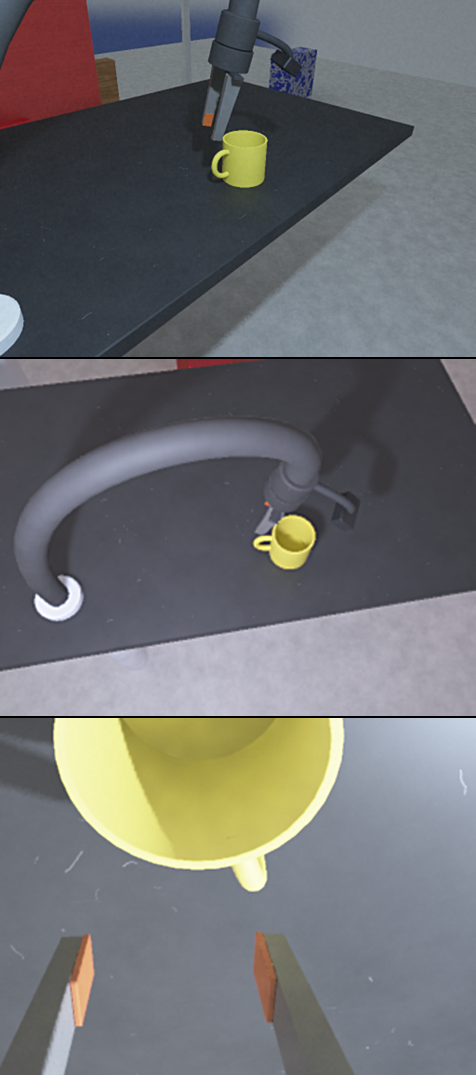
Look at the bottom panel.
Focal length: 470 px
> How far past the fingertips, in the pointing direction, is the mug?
The forward distance from the fingertips along the approach axis to the mug is 3.3 inches.
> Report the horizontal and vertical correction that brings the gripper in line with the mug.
Getting the TCP in line with the mug takes 0.5 inches to the right and 2.6 inches up.
